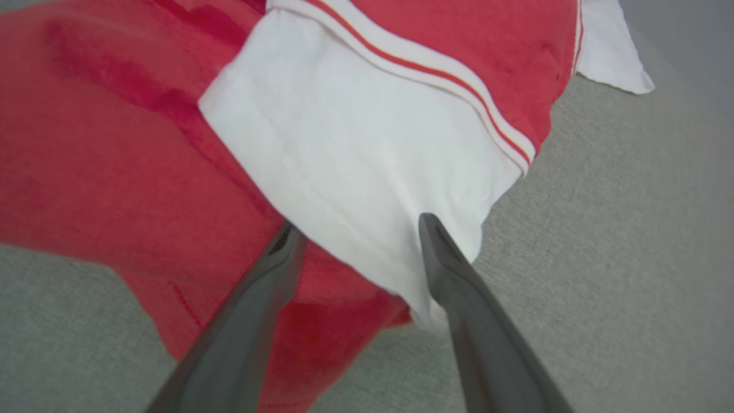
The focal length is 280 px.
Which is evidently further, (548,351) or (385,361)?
(548,351)

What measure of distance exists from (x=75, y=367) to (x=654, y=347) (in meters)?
0.307

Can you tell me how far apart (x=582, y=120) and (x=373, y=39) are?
5.98 inches

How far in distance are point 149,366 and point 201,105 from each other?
10.2cm

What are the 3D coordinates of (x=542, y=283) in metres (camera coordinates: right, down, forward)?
(0.097, 0.044, 0.151)

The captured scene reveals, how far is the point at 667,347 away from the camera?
0.570 feet

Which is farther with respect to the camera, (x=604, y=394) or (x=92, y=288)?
(x=604, y=394)

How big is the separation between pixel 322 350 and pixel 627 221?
205mm

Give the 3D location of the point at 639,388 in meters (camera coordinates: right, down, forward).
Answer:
(0.171, 0.116, 0.162)

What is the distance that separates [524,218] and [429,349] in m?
0.086

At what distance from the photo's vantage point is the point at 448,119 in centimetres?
13.2

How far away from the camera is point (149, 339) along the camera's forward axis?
0.106 m

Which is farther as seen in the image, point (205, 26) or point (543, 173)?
point (543, 173)

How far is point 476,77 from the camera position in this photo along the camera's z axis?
0.137m

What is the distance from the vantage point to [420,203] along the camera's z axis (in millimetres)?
122

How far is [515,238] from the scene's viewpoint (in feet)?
0.489

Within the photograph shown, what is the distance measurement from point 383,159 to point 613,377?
0.191 m

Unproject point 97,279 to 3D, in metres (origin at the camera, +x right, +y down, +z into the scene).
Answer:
(-0.103, 0.030, 0.103)

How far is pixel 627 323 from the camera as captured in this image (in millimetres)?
165

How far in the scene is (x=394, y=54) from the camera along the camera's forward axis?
0.411ft

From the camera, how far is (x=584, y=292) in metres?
0.158
